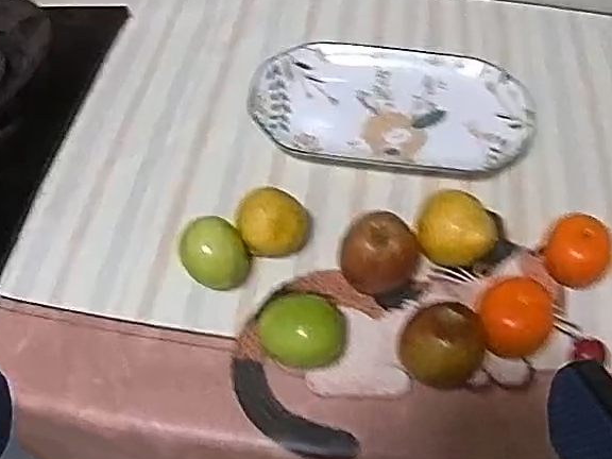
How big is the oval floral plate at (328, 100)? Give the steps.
Actual size ~ 28.3 cm
Opposite edges: (251, 90), (533, 125)
Size in pixels = sqrt((533 - 251)**2 + (125 - 90)**2) = 284 px
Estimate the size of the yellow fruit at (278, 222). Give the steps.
Actual size ~ 6.1 cm
Opposite edges: (235, 222), (309, 222)
Size in pixels = 309 - 235 = 74 px
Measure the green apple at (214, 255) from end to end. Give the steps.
Actual size ~ 6.4 cm
Opposite edges: (191, 221), (235, 286)
Size in pixels = sqrt((235 - 191)**2 + (286 - 221)**2) = 78 px
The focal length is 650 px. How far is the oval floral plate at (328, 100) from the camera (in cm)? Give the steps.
Depth = focal length * actual size / size in pixels = 650 * 28.3 / 284 = 64.8 cm
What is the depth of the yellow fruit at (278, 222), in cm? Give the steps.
Depth = focal length * actual size / size in pixels = 650 * 6.1 / 74 = 53.6 cm
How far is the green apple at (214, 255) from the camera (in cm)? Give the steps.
Depth = focal length * actual size / size in pixels = 650 * 6.4 / 78 = 53.3 cm
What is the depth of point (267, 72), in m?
0.665
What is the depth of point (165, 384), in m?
0.487
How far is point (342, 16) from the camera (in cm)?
75.6
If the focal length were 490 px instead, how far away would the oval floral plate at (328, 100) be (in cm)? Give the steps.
Depth = focal length * actual size / size in pixels = 490 * 28.3 / 284 = 48.8 cm
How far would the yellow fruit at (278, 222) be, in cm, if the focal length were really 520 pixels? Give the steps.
Depth = focal length * actual size / size in pixels = 520 * 6.1 / 74 = 42.9 cm
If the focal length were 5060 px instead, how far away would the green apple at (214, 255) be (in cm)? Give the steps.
Depth = focal length * actual size / size in pixels = 5060 * 6.4 / 78 = 415.2 cm
